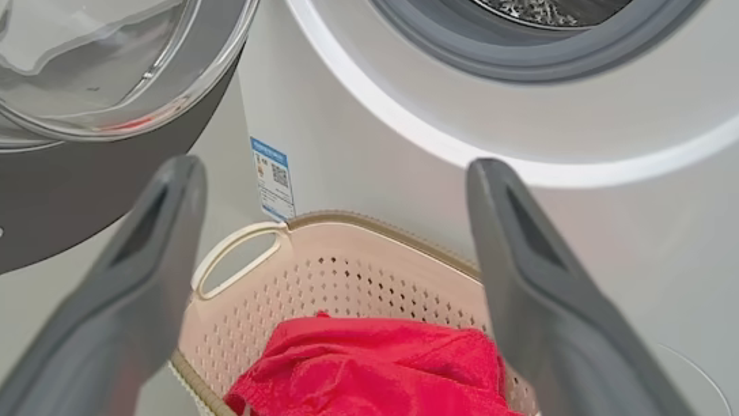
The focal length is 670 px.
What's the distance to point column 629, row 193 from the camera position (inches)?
18.0 inches
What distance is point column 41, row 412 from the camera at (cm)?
6.4 centimetres
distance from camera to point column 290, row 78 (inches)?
23.6 inches
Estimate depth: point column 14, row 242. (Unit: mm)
372 millimetres
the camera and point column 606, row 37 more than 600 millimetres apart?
No
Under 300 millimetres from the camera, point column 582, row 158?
No
